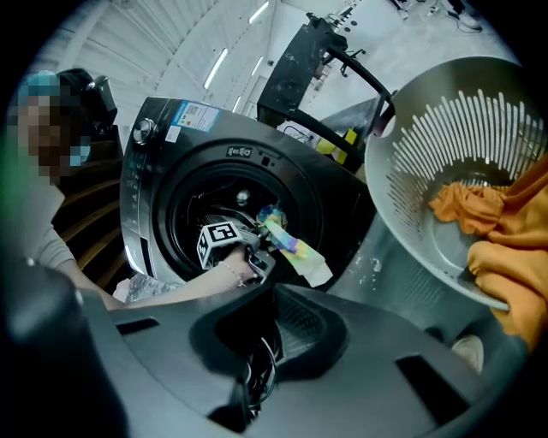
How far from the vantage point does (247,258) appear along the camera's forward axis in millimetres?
261

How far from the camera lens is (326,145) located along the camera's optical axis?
0.658m

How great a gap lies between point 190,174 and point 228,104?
4492 mm

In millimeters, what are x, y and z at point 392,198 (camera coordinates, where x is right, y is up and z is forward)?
(216, 39, 190)

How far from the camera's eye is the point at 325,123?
3.055 ft

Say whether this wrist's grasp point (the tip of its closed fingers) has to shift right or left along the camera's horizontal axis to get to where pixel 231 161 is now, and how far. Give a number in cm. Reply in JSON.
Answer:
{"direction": "left", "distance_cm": 9.9}

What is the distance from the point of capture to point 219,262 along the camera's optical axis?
0.230 m

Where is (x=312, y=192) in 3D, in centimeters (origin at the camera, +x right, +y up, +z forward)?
(10.1, 7.7, 34.5)

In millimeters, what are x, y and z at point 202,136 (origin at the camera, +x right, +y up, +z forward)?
(-165, 187, 236)

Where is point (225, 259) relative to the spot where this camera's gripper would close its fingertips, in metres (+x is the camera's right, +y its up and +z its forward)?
(-0.094, -0.026, 0.135)

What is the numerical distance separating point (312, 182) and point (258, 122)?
0.668 ft

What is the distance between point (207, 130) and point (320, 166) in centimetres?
29.3

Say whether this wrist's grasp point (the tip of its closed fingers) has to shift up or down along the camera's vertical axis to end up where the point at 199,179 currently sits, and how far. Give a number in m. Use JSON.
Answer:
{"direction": "up", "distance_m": 0.152}

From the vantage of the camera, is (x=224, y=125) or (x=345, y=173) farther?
(x=345, y=173)

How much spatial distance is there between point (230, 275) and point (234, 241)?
6.6 centimetres

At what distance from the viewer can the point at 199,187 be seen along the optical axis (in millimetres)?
294

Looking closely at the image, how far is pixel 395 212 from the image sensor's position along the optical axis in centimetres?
18.0

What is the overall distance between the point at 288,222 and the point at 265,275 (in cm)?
17.5

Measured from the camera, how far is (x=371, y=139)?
0.184 m

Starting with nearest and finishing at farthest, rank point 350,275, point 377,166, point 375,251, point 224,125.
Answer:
1. point 377,166
2. point 224,125
3. point 375,251
4. point 350,275

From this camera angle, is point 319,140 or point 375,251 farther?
point 319,140

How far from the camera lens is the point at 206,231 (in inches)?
9.55

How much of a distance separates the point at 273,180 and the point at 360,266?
430 mm

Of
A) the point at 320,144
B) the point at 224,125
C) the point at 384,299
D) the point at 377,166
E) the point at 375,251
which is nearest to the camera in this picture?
the point at 377,166

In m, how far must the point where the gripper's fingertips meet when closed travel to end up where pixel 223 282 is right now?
0.139

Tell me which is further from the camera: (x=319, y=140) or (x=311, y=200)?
(x=319, y=140)

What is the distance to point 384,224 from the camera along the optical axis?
387 millimetres
